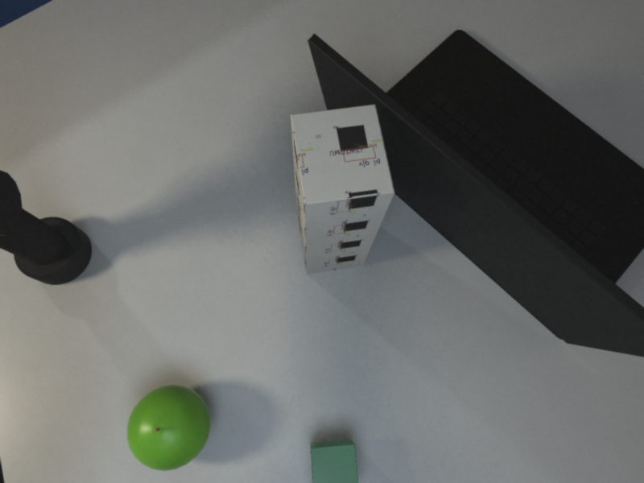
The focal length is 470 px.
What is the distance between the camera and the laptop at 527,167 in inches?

22.9 inches

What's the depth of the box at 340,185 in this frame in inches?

13.6 inches

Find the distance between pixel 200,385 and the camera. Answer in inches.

20.0 inches

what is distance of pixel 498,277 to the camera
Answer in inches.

20.4 inches

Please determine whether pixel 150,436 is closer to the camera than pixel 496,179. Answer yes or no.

yes

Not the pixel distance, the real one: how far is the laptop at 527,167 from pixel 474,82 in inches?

5.3 inches

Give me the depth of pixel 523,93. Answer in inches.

24.2 inches

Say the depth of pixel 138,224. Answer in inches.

22.1 inches

